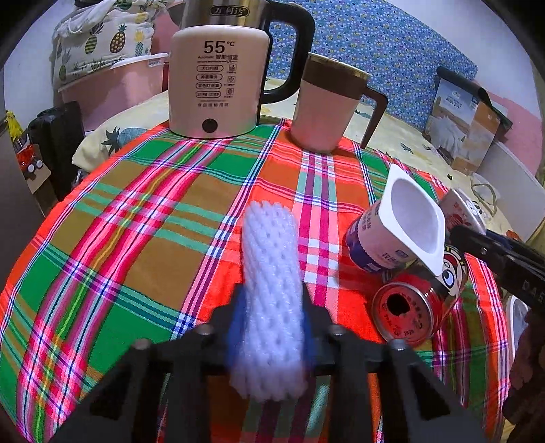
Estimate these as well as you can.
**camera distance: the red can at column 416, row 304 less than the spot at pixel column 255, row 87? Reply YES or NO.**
YES.

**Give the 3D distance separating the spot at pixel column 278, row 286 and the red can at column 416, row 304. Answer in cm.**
7.9 centimetres.

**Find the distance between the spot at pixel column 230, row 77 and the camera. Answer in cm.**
20.9 centimetres.

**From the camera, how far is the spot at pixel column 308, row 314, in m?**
0.089 metres.

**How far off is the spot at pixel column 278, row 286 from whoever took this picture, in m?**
0.101 metres.

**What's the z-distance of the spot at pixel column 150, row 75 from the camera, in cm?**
67.2 centimetres.

